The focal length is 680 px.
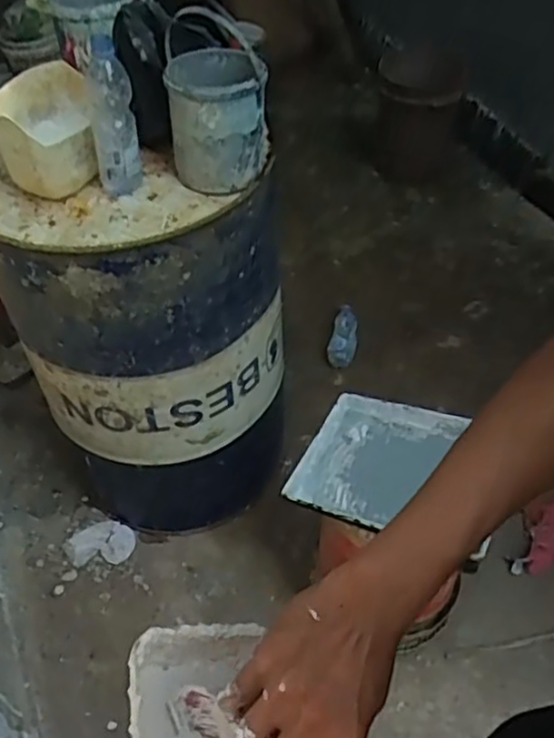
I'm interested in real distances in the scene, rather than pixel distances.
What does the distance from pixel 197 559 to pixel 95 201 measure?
38.23 inches

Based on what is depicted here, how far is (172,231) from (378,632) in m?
0.839

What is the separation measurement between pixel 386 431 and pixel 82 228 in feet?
2.264

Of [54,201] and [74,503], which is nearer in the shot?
[54,201]

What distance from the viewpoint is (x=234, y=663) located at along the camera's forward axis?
0.514 meters

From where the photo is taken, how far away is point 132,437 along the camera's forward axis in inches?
57.22

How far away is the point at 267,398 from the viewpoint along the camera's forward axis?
1.610 m

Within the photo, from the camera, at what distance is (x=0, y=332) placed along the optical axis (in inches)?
91.83

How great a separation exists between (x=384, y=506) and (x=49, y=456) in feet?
3.820

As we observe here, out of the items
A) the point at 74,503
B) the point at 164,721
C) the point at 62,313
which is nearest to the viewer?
the point at 164,721

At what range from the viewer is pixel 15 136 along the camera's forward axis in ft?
3.540

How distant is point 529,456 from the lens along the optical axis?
40.8cm

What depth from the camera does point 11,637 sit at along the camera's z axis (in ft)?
4.790

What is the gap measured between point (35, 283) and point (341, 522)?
0.679m

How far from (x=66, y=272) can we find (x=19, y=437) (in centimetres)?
112.8

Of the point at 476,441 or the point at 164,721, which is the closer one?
the point at 476,441

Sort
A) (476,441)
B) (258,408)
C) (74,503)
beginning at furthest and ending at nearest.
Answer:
(74,503)
(258,408)
(476,441)

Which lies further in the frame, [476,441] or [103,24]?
[103,24]

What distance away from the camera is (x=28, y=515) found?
6.006ft

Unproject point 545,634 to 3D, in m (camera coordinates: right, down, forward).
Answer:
(0.630, 0.627, 1.591)

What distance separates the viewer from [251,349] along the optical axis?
1433 millimetres

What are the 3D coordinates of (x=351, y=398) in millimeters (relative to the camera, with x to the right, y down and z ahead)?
(156, 62, 1431)

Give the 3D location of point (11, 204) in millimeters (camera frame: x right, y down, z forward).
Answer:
(-466, -286, 1196)
